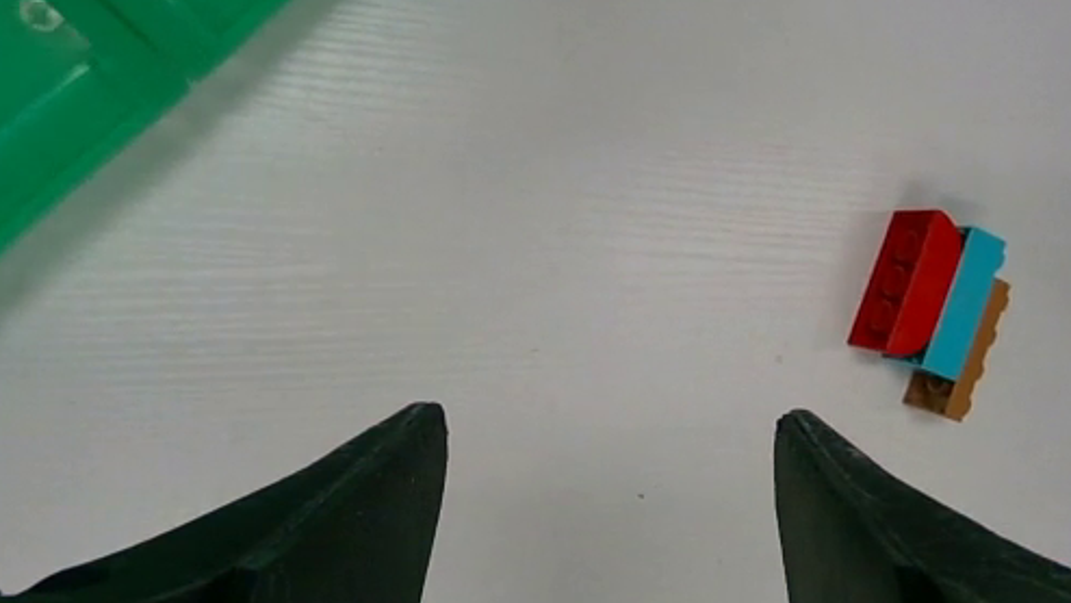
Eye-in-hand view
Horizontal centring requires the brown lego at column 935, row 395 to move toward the left.
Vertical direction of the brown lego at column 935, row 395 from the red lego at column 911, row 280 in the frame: down
